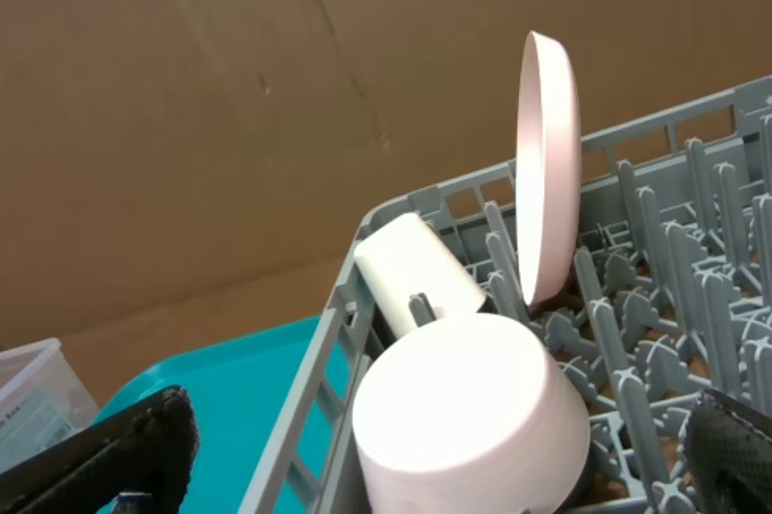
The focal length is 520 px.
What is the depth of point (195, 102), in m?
0.60
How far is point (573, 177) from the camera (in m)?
0.27
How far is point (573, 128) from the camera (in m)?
0.27
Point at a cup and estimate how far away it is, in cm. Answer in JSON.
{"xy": [469, 411], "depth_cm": 22.0}
